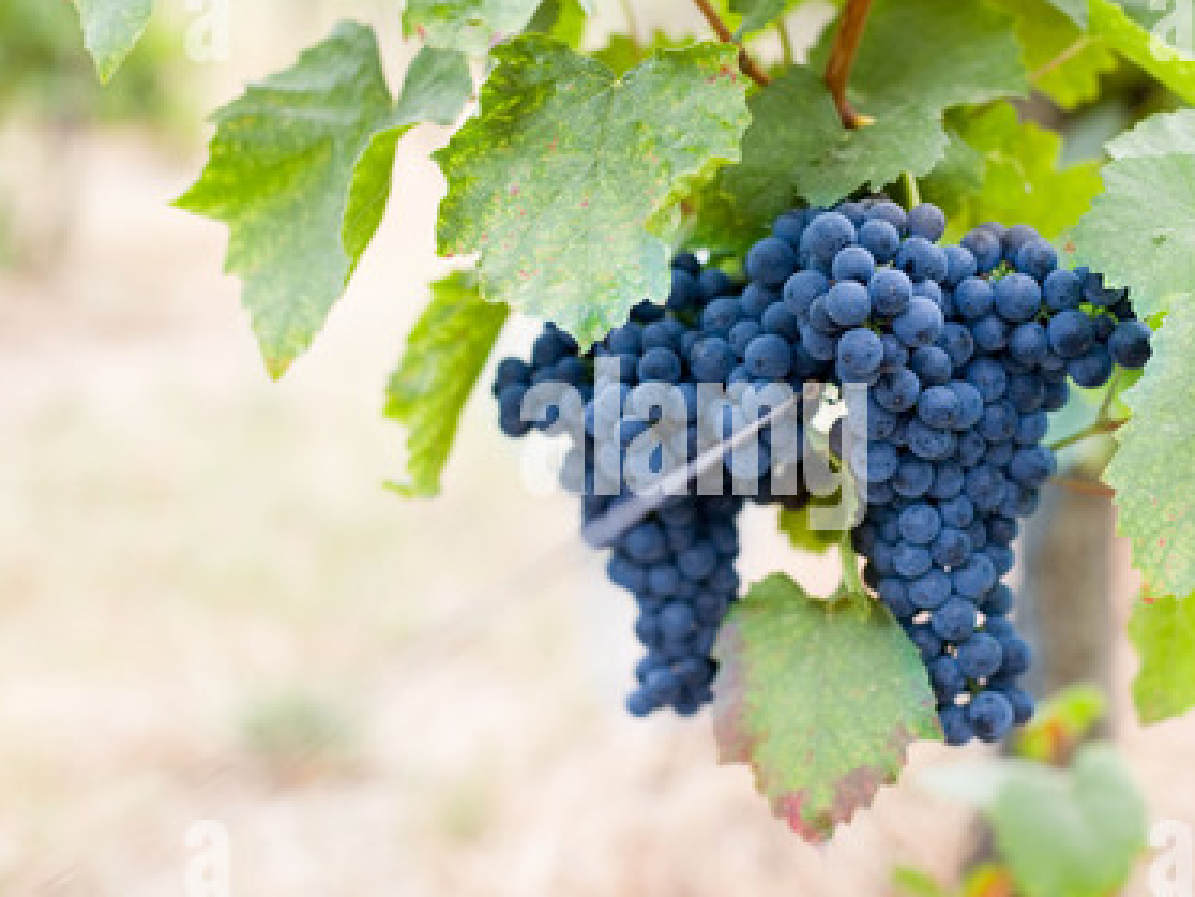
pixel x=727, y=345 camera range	0.564 m.
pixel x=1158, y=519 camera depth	0.515 m.
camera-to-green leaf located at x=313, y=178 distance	0.597 m.
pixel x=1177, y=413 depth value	0.513 m.
